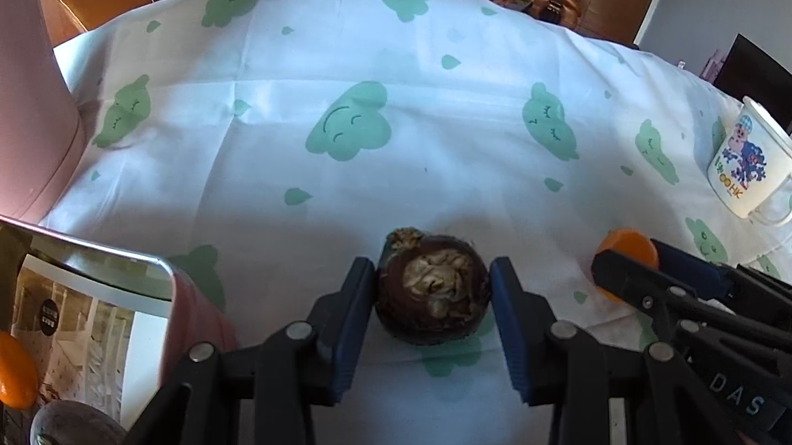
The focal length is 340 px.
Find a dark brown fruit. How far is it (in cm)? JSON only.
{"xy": [433, 290], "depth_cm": 10.3}
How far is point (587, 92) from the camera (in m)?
0.257
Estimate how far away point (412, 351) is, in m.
0.119
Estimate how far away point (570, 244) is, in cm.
17.3
